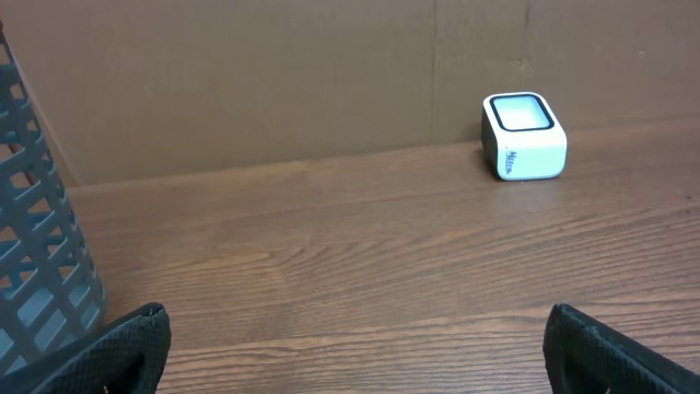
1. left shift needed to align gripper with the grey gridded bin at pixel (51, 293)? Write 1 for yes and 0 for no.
1
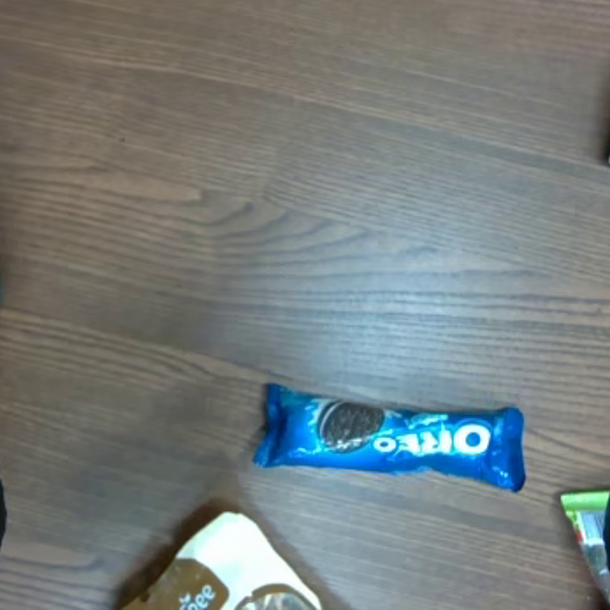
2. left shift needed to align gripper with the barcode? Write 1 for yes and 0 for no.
0
